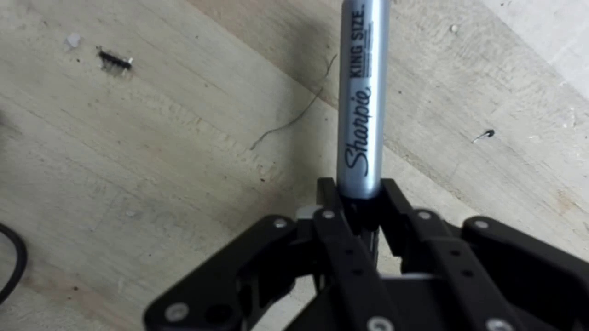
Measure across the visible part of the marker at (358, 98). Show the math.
Physical size ≈ 2.0 cm
Edges: (339, 98), (385, 100)
Apparent size = √((385 − 339)² + (100 − 98)²) = 46 px
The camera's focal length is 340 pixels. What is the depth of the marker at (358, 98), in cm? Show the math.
Depth = focal length × physical size ÷ apparent size = 340 × 2.0 ÷ 46 = 14.8 cm
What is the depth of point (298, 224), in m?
0.13
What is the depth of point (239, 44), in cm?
17.5
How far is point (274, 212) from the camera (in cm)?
19.8
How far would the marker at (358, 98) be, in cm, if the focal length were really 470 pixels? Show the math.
Depth = focal length × physical size ÷ apparent size = 470 × 2.0 ÷ 46 = 20.4 cm
